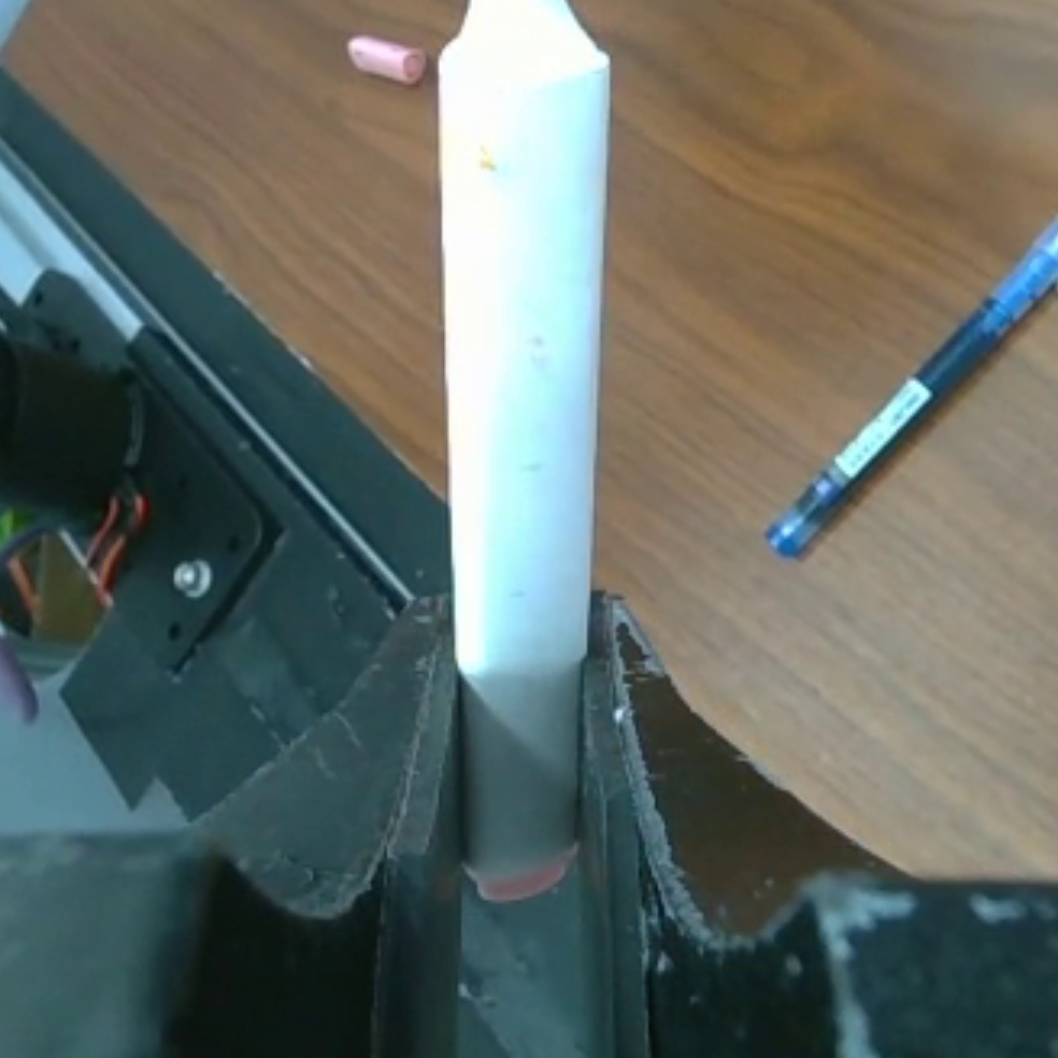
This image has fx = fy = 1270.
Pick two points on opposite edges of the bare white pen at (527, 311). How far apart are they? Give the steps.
Physical size ~ 1.3 cm
Endpoints: (446, 311), (601, 311)
Apparent size = 601 - 446 = 155 px
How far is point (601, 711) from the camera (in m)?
0.110
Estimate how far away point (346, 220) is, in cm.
47.4
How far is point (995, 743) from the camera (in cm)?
30.6
